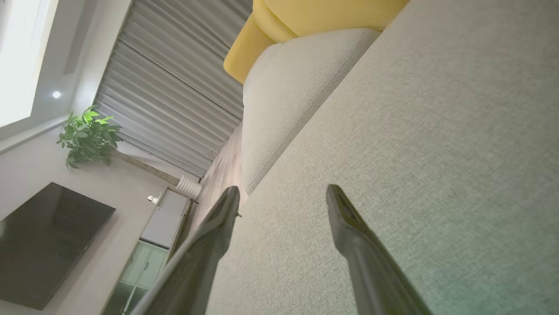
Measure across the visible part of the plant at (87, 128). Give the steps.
True size ≈ 69.4 cm
Opposite edges: (85, 109), (91, 160)
Size in pixels = √((91 − 85)² + (160 − 109)²) = 51 px
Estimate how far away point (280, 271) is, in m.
0.23
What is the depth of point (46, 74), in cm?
250.0
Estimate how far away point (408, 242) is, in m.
0.14
